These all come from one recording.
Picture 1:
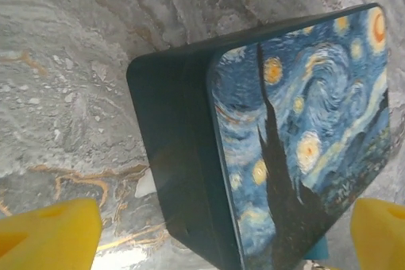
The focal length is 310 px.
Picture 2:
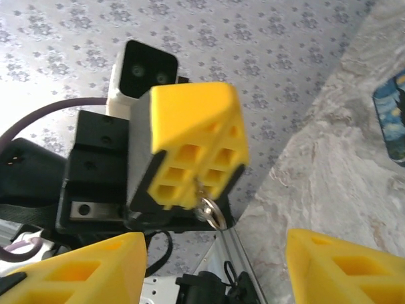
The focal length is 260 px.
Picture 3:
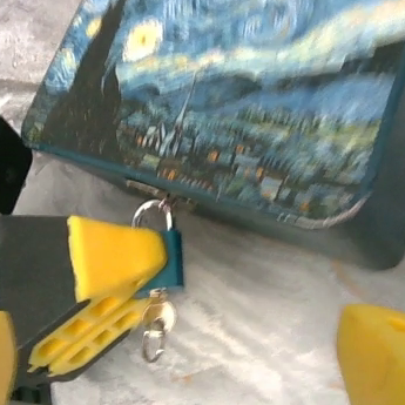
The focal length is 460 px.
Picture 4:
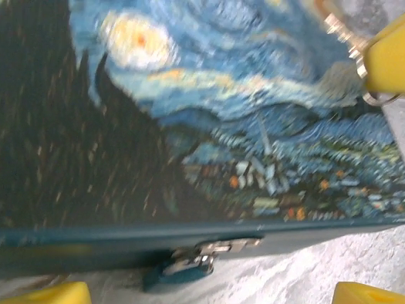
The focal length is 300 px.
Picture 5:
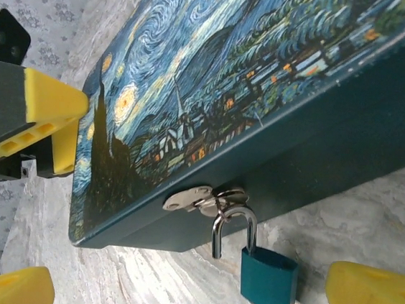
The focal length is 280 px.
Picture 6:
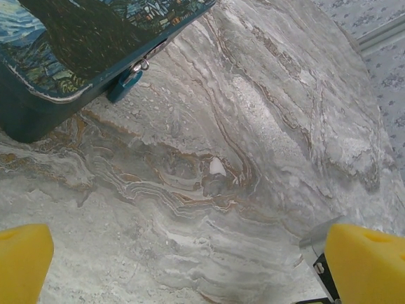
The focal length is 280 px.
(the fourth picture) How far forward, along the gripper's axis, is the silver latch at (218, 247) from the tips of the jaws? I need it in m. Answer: 0.006 metres
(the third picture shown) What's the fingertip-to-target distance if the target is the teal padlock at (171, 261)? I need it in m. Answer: 0.093 metres
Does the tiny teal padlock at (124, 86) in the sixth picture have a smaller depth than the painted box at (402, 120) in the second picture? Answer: yes
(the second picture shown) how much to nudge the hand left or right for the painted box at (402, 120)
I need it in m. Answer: right by 0.214 metres
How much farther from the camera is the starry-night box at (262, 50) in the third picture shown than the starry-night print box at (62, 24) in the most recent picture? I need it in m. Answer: 0.038 metres
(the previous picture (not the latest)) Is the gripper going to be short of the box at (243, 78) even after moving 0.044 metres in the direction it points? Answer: no
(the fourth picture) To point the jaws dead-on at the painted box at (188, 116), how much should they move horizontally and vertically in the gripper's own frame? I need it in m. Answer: left by 0.007 metres, then up by 0.052 metres
